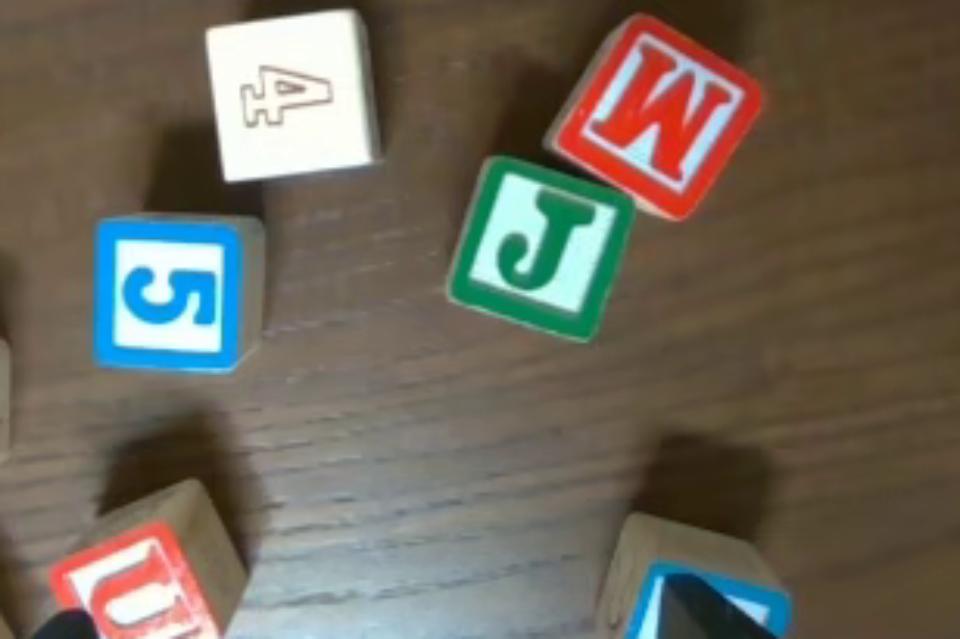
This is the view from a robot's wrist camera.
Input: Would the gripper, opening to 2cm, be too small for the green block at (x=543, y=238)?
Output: yes
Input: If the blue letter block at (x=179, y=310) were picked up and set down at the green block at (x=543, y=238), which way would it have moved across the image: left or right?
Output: right
